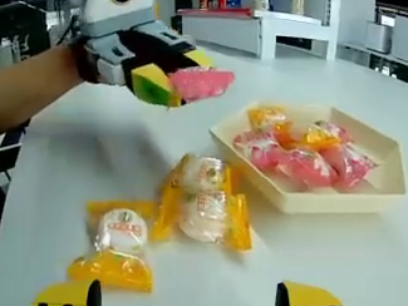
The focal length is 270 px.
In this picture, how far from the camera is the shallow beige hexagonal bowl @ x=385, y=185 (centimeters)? 21.7 cm
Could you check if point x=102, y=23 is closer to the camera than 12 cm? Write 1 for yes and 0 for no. 0
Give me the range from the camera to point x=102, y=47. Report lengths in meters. 0.227 m
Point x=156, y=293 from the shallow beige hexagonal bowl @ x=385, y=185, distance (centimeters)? 22.9 cm
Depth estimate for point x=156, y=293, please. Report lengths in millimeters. 138 mm
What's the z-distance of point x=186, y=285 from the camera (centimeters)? 14.5 cm
